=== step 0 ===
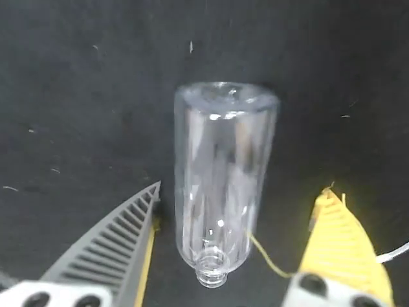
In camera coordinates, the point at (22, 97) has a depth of 5.4 inches.
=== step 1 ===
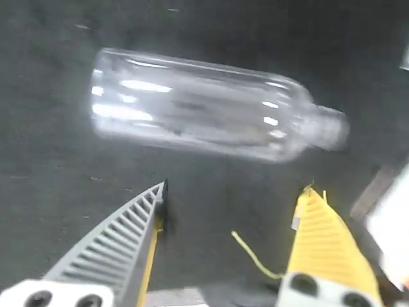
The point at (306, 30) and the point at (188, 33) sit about 2.5 inches from each other.
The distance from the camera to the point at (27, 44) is 7.3 inches.
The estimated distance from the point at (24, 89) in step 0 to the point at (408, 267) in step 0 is 8.9 inches.
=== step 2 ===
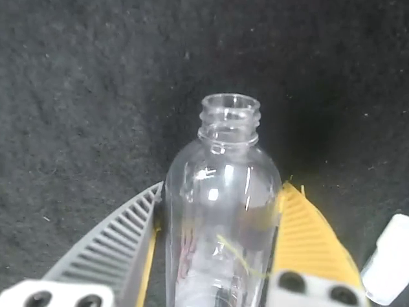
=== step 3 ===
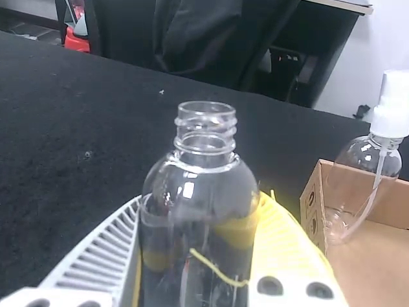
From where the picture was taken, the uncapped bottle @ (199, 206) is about 3.8 inches away.
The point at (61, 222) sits 11.8 inches from the camera.
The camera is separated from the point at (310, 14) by 43.8 inches.
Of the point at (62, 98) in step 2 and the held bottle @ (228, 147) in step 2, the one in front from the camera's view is the held bottle @ (228, 147) in step 2.
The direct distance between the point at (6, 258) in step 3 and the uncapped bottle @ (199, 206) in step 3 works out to 10.2 inches.
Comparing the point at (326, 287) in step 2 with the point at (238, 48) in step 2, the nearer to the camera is the point at (326, 287) in step 2.
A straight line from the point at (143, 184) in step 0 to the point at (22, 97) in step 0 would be 2.8 inches long.
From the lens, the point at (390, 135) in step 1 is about 6.4 inches away.
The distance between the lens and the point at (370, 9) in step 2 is 4.5 inches.
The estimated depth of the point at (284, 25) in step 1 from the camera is 6.1 inches.
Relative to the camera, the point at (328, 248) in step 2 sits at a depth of 3.7 inches.
